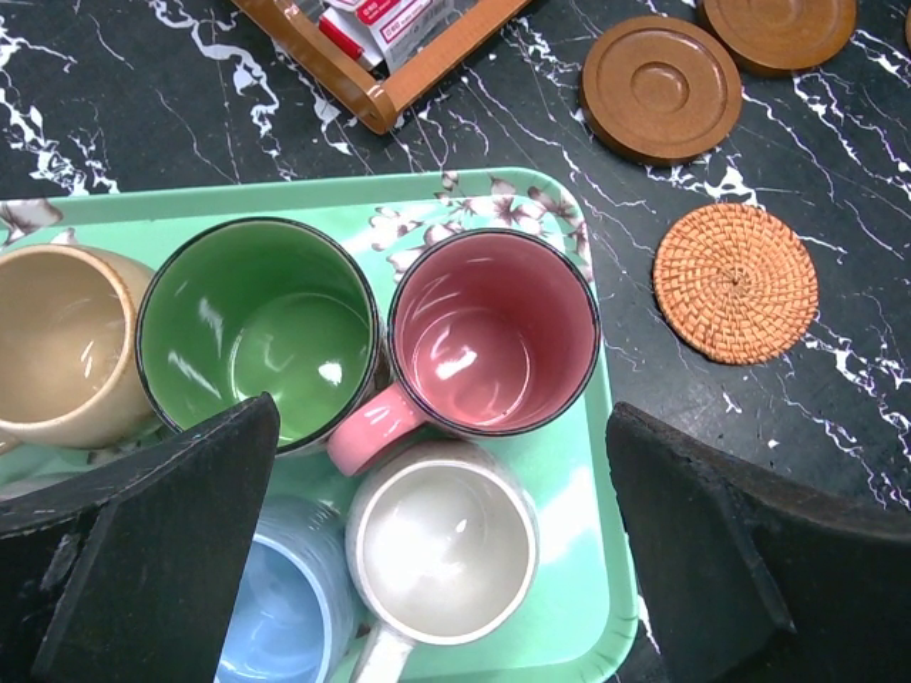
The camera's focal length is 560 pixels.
In this picture, the cream mug near (71, 390) is left of the gripper or right? -> left
Distance from the jaw tips to the brown ringed coaster near (735, 273) along the approach axis in inches? -> 7.3 inches
Please report the left/right offset of the brown ringed coaster near (735, 273) from the gripper. (Unit: inches) -> right: 7.4 inches
